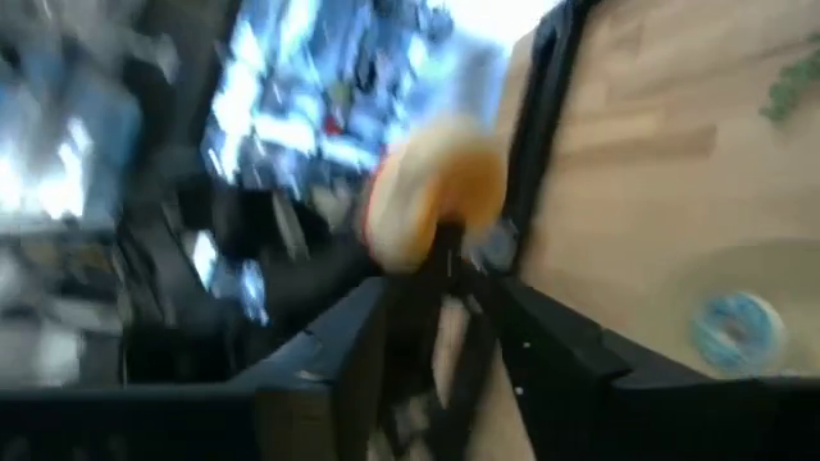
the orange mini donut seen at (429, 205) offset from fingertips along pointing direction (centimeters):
3
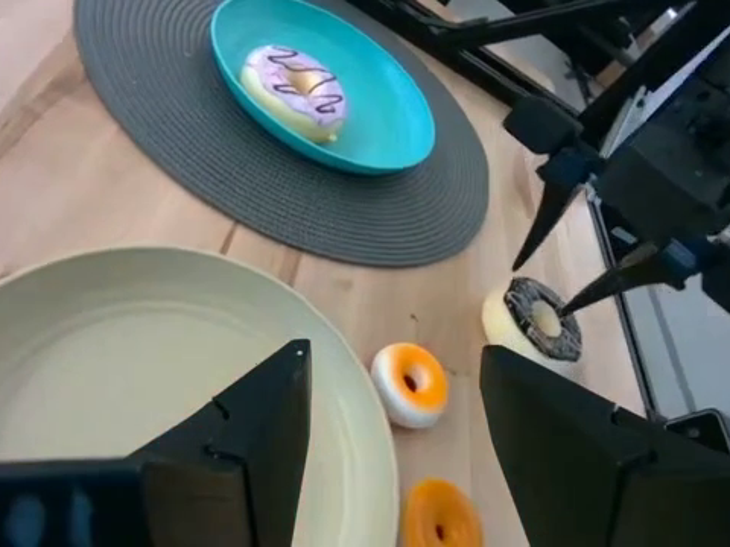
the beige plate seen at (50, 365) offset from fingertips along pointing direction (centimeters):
8
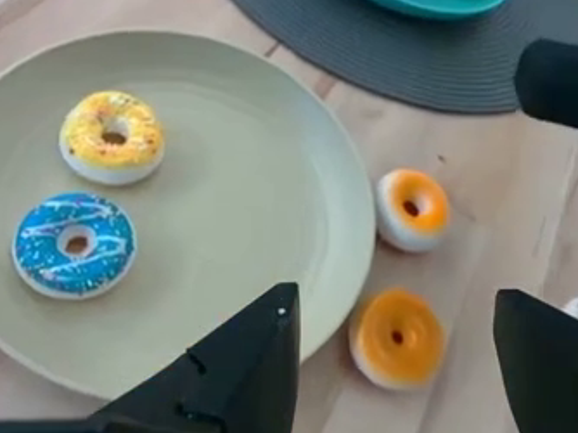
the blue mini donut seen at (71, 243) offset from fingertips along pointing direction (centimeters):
13
